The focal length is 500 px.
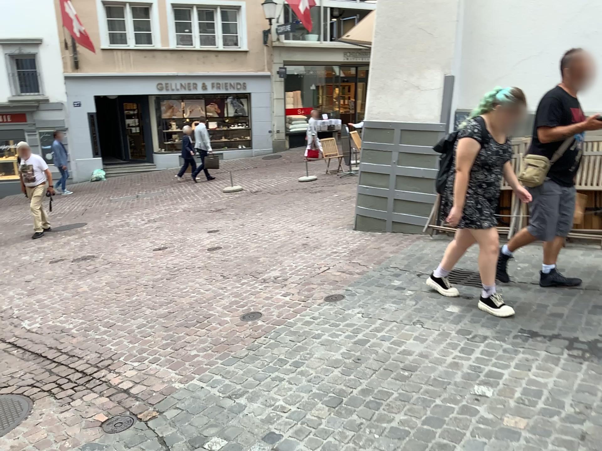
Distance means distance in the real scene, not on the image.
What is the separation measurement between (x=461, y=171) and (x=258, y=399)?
1.93 meters

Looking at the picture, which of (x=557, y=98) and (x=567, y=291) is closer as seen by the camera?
(x=557, y=98)

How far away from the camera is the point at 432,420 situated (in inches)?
94.6

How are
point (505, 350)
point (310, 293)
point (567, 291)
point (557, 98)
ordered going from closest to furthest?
point (505, 350), point (557, 98), point (567, 291), point (310, 293)

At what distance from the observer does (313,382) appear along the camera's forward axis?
9.47ft

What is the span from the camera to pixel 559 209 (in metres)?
3.54

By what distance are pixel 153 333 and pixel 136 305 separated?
79 cm

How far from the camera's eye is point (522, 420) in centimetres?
233

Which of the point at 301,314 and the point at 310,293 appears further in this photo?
the point at 310,293

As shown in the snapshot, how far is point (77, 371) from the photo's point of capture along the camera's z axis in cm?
344

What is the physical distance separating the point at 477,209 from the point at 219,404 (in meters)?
2.04

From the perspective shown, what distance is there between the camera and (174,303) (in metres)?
4.58

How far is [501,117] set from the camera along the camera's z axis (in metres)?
3.18

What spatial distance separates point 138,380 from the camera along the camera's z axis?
319cm

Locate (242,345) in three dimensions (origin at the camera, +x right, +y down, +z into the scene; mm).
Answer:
(-379, 843, 3527)

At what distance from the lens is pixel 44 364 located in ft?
11.9

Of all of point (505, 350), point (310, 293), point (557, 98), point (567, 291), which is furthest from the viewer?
point (310, 293)

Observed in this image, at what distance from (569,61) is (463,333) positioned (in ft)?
6.57

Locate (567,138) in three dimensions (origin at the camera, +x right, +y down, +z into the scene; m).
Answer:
(1.83, -0.59, 3.39)

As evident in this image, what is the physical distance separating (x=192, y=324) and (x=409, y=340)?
174 centimetres

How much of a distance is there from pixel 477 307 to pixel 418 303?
44 centimetres

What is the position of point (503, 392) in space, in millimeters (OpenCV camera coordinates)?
(1066, 858, 2576)
